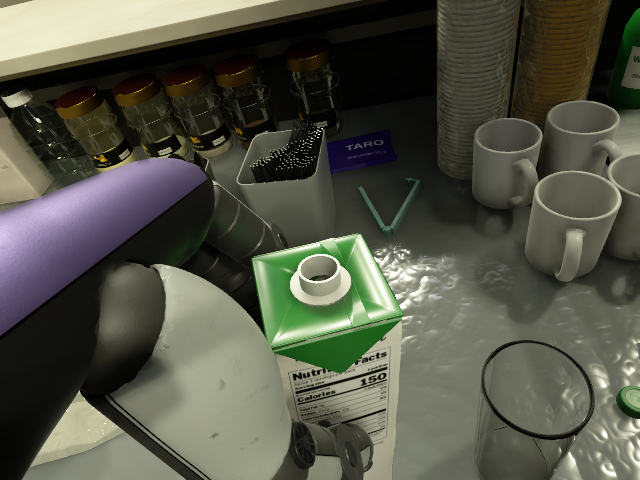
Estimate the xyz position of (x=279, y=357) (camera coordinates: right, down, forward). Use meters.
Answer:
(-0.019, 0.056, 0.203)

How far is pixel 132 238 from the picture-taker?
13.3 centimetres

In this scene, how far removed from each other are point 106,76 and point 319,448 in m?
0.840

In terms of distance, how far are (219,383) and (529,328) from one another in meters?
0.417

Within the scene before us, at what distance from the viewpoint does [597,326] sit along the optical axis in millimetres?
442

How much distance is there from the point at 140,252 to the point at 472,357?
1.299 ft

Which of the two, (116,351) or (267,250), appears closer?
(116,351)

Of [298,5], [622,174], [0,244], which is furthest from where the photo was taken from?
[298,5]

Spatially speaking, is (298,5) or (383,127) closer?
(298,5)

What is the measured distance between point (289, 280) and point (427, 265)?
0.349 m

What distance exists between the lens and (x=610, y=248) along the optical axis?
0.489m

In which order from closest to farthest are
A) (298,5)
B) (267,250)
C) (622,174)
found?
(267,250) < (622,174) < (298,5)

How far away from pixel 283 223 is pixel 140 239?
0.409 meters

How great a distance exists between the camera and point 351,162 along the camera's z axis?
71.2 cm

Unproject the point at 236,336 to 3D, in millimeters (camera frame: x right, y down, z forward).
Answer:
(-26, 30, 134)

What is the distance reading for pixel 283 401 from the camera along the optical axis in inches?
6.10

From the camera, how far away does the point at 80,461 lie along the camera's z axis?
0.451 m

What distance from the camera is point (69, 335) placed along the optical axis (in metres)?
0.099

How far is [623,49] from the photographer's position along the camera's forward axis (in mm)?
630

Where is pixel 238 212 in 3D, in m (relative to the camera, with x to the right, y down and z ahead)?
(-0.045, -0.015, 0.235)

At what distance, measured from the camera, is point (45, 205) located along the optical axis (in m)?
0.119

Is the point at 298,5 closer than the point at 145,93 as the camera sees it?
Yes
